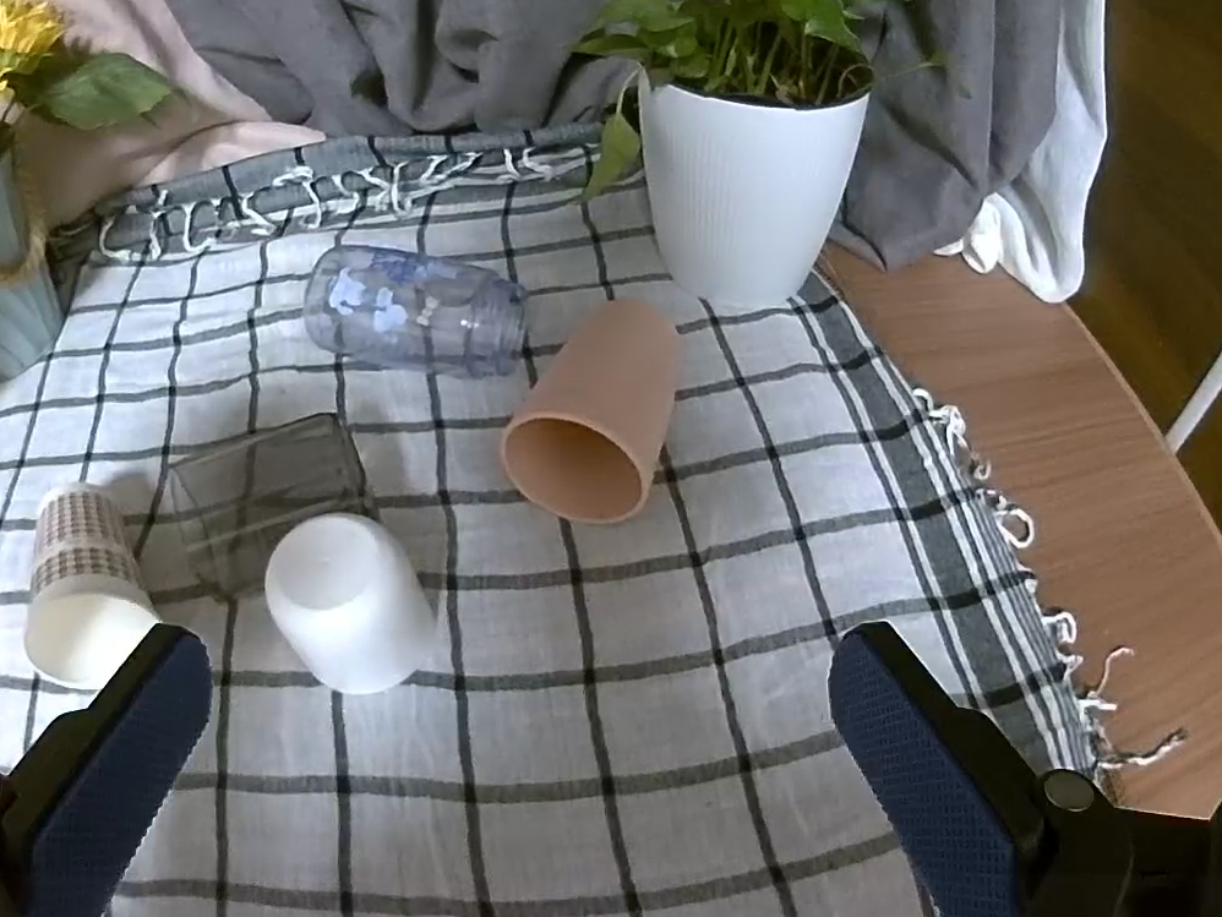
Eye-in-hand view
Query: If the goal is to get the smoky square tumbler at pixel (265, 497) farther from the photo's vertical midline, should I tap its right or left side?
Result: Right
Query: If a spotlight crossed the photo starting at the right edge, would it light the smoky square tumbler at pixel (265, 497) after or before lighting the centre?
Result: After
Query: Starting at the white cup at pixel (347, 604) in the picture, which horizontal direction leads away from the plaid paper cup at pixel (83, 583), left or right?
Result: Right
